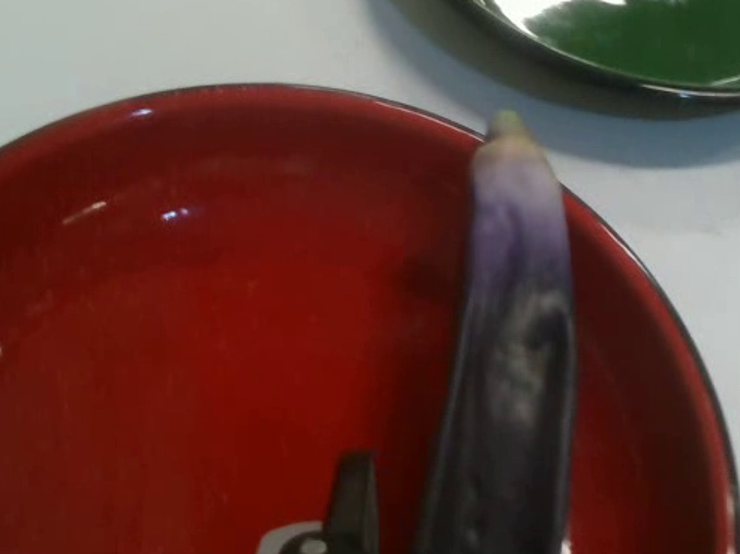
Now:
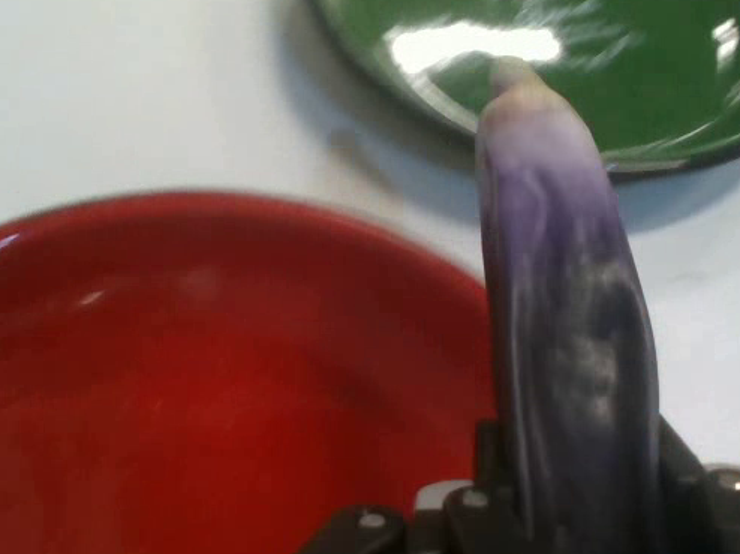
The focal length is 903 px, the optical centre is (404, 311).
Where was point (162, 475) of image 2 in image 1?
[256, 369]
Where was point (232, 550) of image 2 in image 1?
[322, 441]
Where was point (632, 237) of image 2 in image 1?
[709, 168]
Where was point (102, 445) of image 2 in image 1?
[200, 339]
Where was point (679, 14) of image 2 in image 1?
out of view
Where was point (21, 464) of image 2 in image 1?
[125, 353]
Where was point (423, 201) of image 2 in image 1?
hidden
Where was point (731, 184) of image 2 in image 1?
out of view
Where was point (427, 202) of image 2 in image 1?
hidden
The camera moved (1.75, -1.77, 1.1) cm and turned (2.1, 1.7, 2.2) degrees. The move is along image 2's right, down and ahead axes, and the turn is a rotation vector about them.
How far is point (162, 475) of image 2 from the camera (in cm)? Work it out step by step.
Same point in image 1: (256, 369)
Lens distortion: small
Corrected for the turn = (256, 369) rotated by (-2.1, -1.7, -2.2) degrees = (231, 409)
Parallax in x = 231 - 162 = 69 px
Pixels from centre = 231 - 404 = -173 px
Depth = (focal length * move right - pixels from centre * move ahead) / parallax = (903 * 1.75 - (-173) * 1.1) / 69 = (1580.25 - (-190.3)) / 69 = 1770.55 / 69 = 25.7 cm
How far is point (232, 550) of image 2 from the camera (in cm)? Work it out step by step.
Same point in image 1: (322, 441)
Lens distortion: small
Corrected for the turn = (322, 441) rotated by (-2.1, -1.7, -2.2) degrees = (300, 479)
Parallax in y = 479 - 550 = -71 px
Pixels from centre = 479 - 311 = 168 px
Depth = (focal length * move down - pixels from centre * move ahead) / parallax = (903 * (-1.77) - 168 * 1.1) / (-71) = (-1598.31 - 184.8) / (-71) = -1783.11 / (-71) = 25.1 cm
